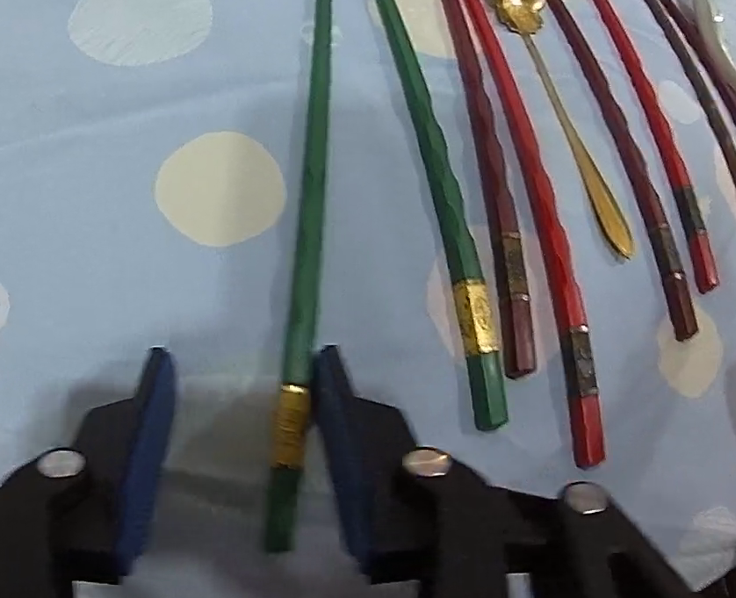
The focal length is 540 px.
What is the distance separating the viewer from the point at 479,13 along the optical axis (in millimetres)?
185

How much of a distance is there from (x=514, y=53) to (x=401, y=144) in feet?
0.232

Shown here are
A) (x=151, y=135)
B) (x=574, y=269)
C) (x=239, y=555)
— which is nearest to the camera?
(x=239, y=555)

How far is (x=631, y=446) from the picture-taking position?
153 mm

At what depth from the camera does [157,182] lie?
137mm

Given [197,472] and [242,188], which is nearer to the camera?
[197,472]

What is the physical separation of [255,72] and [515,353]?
115 mm

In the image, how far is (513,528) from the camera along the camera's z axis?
78 mm

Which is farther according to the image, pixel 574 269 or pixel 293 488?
pixel 574 269

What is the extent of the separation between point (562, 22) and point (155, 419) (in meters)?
0.214

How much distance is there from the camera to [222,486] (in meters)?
0.121

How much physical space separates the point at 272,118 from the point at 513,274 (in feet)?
0.276

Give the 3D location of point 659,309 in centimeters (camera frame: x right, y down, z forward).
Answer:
(10.2, 0.7, 16.9)

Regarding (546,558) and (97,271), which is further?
(97,271)

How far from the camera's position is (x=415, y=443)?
0.095 m

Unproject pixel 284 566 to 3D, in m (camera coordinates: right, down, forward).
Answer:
(-0.017, 0.066, 0.119)

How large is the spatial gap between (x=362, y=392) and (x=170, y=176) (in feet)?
0.256

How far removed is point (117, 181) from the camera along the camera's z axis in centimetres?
13.4

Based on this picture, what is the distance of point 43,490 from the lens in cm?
6.6

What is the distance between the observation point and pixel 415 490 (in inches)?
3.19

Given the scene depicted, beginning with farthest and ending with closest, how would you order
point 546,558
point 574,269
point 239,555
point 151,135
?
point 574,269 > point 151,135 > point 239,555 > point 546,558

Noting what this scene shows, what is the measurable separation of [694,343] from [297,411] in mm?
142

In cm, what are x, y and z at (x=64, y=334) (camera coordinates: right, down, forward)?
(-7.5, 1.1, 12.0)
